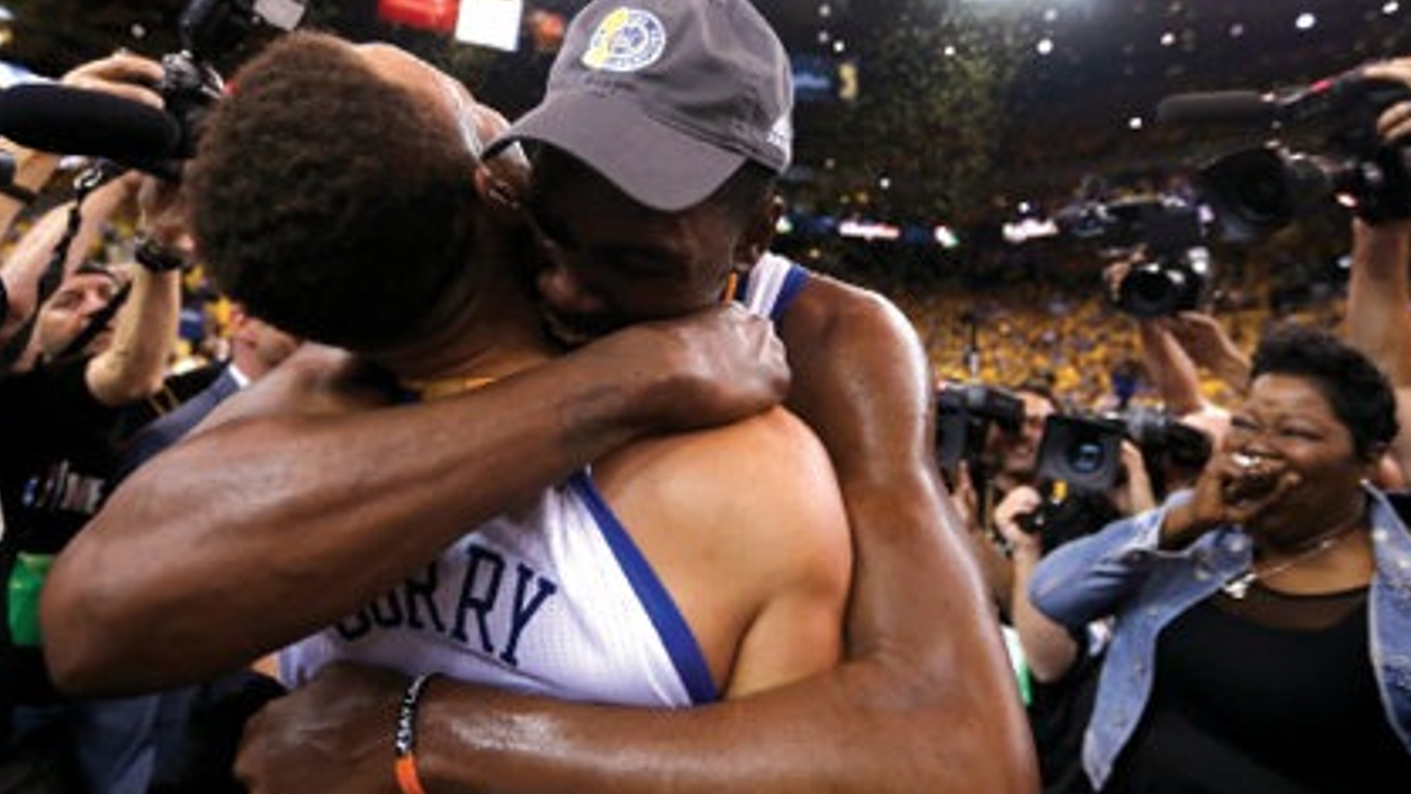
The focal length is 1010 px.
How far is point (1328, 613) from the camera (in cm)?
116.3
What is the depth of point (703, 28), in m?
0.642
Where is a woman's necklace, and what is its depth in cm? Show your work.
Pixel: (1254, 576)
Endpoints: (1227, 592), (1365, 515)
Size in the image = sqrt((1365 - 1227)^2 + (592 - 515)^2) = 158 px
Actual size ≈ 19.3 cm
Depth = focal length * actual size / size in the image = 1010 * 19.3 / 158 = 123.4 cm
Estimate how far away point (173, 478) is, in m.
0.569
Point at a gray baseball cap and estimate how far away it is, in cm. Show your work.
Pixel: (666, 92)
Endpoints: (487, 146), (788, 76)
Size in the image = sqrt((788 - 487)^2 + (146 - 76)^2) = 309 px
Actual size ≈ 19.4 cm
Depth = focal length * actual size / size in the image = 1010 * 19.4 / 309 = 63.4 cm
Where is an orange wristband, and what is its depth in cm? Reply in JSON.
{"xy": [410, 745], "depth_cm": 60.1}
